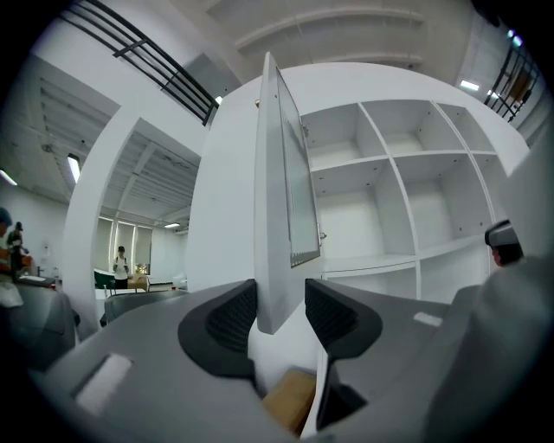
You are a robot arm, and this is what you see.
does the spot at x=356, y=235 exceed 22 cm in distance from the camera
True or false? True
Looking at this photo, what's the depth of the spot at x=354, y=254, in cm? 51.7 cm
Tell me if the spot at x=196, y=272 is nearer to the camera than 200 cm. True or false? True
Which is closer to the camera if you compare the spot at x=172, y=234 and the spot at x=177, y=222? The spot at x=177, y=222
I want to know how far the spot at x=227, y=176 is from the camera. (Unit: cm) 95.3 cm
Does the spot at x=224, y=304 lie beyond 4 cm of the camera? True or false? True
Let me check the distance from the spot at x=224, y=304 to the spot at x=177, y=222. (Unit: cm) 487.7 cm
